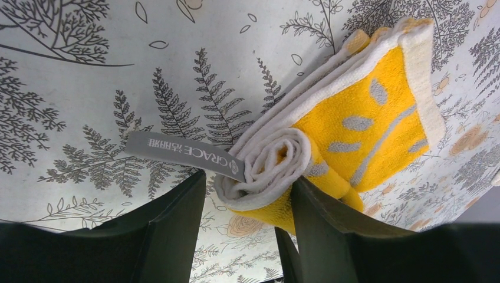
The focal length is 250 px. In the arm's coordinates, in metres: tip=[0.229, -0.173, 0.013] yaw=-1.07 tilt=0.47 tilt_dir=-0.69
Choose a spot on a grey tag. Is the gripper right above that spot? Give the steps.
Grey tag: pixel (162, 147)
Going straight down, the gripper lands at: (246, 177)
Offset right in the picture ≈ -0.040 m
Offset up in the picture ≈ 0.035 m
Picture right, in the arm's axes = (cos(yaw), sin(yaw)) = (cos(-1.07), sin(-1.07)) = (0.480, -0.877)
Picture up, in the arm's axes = (-sin(yaw), cos(yaw)) = (0.877, 0.480)
Move = offset right · picture right + offset up · picture up = -0.040 · (0.480, -0.877) + 0.035 · (0.877, 0.480) = (0.011, 0.052) m
New position = tip + move = (0.229, -0.173) + (0.011, 0.052) = (0.240, -0.121) m
Length of the move = √(0.011² + 0.052²) = 0.053 m
Lined up (within 0.02 m)? 0.053 ≥ 0.02, so no
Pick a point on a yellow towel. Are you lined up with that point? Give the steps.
Yellow towel: pixel (355, 123)
Going straight down, the gripper lands at: (246, 177)
Offset right in the picture ≈ 0.065 m
Offset up in the picture ≈ 0.026 m
Picture right, in the arm's axes = (cos(yaw), sin(yaw)) = (cos(-1.07), sin(-1.07)) = (0.480, -0.877)
Picture up, in the arm's axes = (-sin(yaw), cos(yaw)) = (0.877, 0.480)
Move = offset right · picture right + offset up · picture up = 0.065 · (0.480, -0.877) + 0.026 · (0.877, 0.480) = (0.054, -0.045) m
New position = tip + move = (0.229, -0.173) + (0.054, -0.045) = (0.283, -0.218) m
Length of the move = √(0.054² + (-0.045)²) = 0.070 m
Lined up (within 0.02 m)? 0.070 ≥ 0.02, so no
